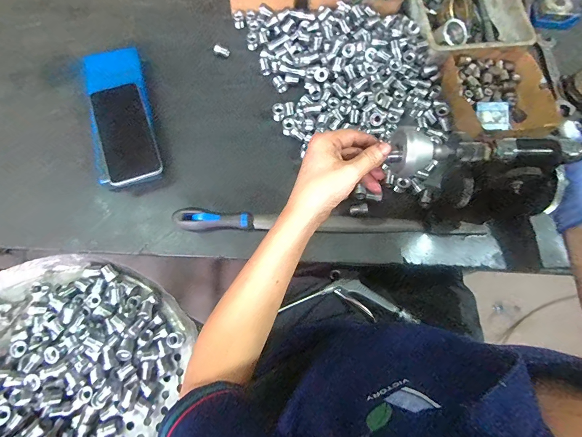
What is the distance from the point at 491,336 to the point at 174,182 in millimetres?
1045

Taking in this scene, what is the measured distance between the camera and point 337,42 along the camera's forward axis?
1.801ft

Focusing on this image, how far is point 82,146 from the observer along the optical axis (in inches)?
20.01

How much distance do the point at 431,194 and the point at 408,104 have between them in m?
0.169

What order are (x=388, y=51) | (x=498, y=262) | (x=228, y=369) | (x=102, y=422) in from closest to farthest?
1. (x=228, y=369)
2. (x=102, y=422)
3. (x=498, y=262)
4. (x=388, y=51)

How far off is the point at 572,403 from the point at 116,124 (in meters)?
0.575

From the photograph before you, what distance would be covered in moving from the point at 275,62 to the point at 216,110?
13.8cm

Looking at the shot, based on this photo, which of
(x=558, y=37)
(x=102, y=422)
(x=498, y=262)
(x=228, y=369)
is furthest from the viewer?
(x=558, y=37)

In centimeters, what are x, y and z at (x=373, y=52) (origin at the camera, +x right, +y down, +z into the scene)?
(13.8, -28.0, 55.9)

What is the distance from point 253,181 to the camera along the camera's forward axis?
513mm

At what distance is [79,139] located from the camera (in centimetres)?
51.1

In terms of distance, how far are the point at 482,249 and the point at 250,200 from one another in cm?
35.2

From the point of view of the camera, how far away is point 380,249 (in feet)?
1.599

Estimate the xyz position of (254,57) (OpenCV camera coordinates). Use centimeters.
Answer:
(-6.8, -28.9, 58.3)

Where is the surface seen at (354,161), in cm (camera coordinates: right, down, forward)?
(6.0, -5.6, 32.3)

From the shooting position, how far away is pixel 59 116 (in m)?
0.516

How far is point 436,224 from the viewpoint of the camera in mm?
499

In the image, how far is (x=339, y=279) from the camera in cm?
60.1

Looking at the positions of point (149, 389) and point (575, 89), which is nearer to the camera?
point (149, 389)

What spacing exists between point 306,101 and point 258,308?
0.366 meters

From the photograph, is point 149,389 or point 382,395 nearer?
point 382,395

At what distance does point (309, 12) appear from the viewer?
1.946 ft
